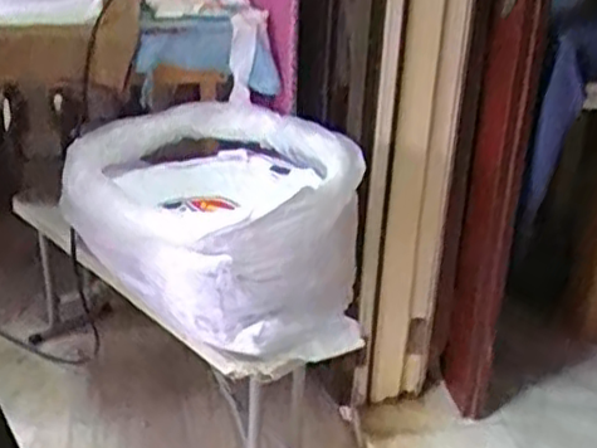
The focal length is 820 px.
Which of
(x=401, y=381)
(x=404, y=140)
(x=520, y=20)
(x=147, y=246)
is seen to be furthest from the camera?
(x=401, y=381)

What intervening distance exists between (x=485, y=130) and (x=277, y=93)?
387 millimetres

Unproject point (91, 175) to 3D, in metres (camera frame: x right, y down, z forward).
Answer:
(-0.356, -0.083, 1.404)

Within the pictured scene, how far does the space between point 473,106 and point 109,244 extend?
2.296 feet

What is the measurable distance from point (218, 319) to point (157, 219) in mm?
195

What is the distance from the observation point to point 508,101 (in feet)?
4.353

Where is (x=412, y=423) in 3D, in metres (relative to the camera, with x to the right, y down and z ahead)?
(0.235, 0.410, 1.695)

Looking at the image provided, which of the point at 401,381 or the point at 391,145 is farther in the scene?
the point at 401,381

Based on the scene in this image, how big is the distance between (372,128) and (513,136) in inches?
9.38

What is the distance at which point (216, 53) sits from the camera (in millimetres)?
1559

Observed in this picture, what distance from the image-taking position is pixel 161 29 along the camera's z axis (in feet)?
5.105

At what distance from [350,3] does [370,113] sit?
18.9 centimetres

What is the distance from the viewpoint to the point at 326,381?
5.934 feet

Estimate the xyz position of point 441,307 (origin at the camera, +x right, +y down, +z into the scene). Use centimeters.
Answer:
(30.7, 17.9, 176.8)

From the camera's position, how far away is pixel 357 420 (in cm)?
170.6

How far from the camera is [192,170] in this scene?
153.7 centimetres

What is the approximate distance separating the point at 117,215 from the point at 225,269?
0.751 feet

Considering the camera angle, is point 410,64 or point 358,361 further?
point 358,361

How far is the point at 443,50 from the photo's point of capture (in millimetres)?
1276

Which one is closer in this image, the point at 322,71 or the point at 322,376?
the point at 322,71

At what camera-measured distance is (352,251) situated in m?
1.406

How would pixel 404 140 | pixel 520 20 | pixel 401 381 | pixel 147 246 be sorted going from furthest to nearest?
pixel 401 381 → pixel 404 140 → pixel 147 246 → pixel 520 20

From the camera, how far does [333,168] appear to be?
1.380 metres
